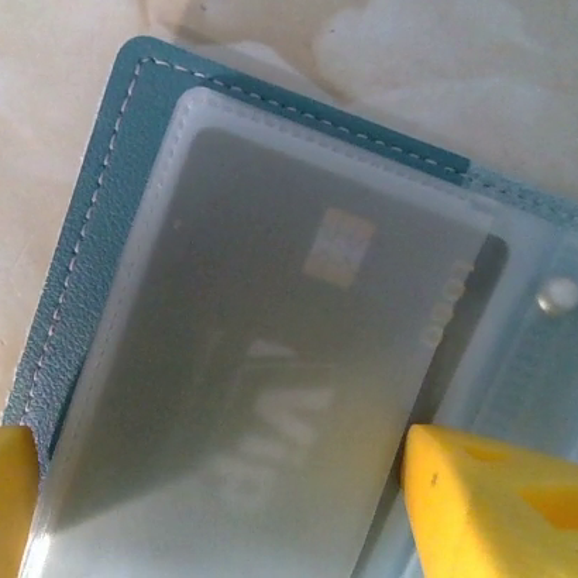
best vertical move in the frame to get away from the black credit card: down
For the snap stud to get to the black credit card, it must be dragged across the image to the left.
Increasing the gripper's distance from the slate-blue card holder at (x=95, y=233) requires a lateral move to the right.
